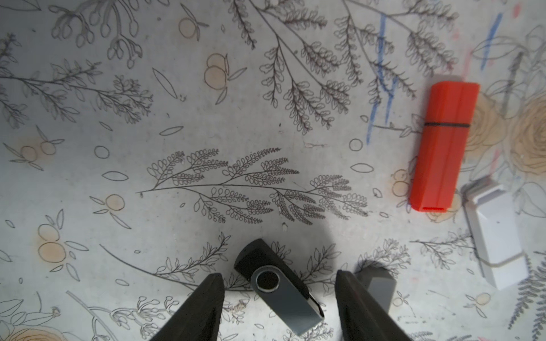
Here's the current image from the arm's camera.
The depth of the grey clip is 9.2 cm.
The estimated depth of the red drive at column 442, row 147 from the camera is 8.5 cm.
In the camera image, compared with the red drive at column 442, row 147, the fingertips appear lower.
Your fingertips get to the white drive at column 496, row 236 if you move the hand 11.0 cm right, 1.8 cm up and 0.8 cm forward.
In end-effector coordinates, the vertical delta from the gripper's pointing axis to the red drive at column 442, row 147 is 5.8 cm up.
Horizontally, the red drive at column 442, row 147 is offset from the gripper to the right.
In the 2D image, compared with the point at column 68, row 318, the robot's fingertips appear higher.
